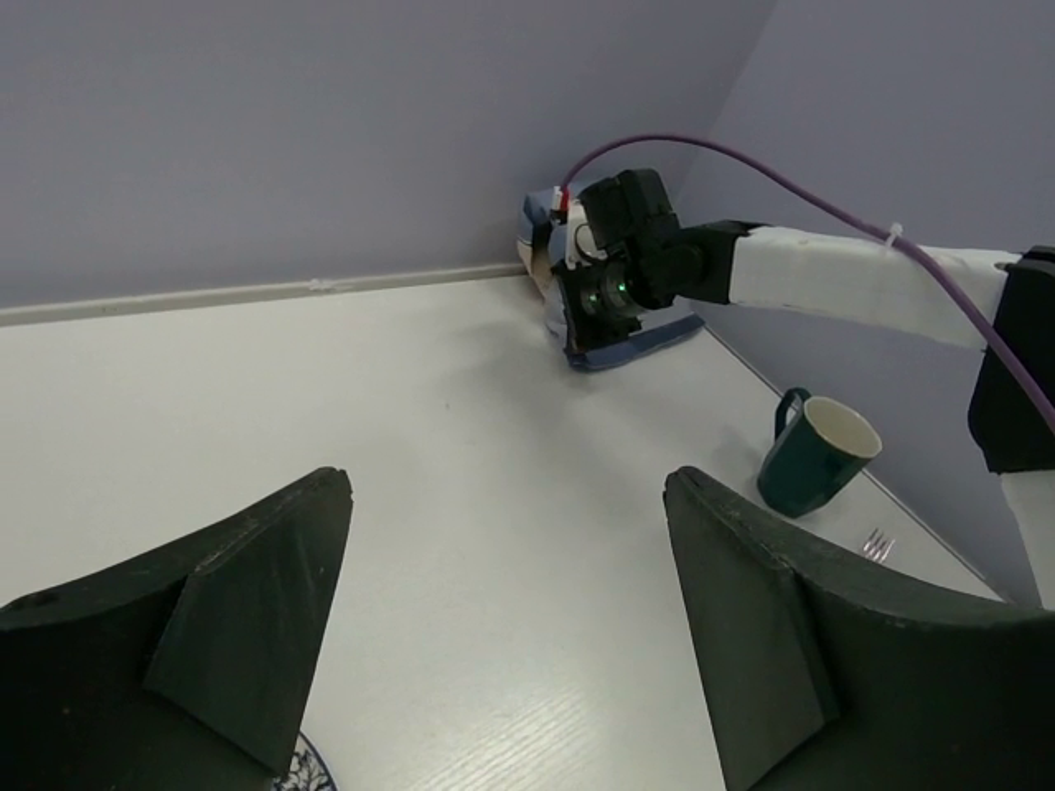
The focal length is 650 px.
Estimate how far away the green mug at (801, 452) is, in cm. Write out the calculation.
True size ≈ 12.4 cm
Endpoints: (761, 493), (848, 407)
Size in pixels = √((848 - 761)² + (493 - 407)²) = 122 px
Distance from the camera = focal length · true size / size in pixels = 650 · 12.4 / 122 = 66.1 cm
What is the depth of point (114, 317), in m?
0.579
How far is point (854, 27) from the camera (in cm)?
74.9
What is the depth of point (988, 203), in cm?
68.5
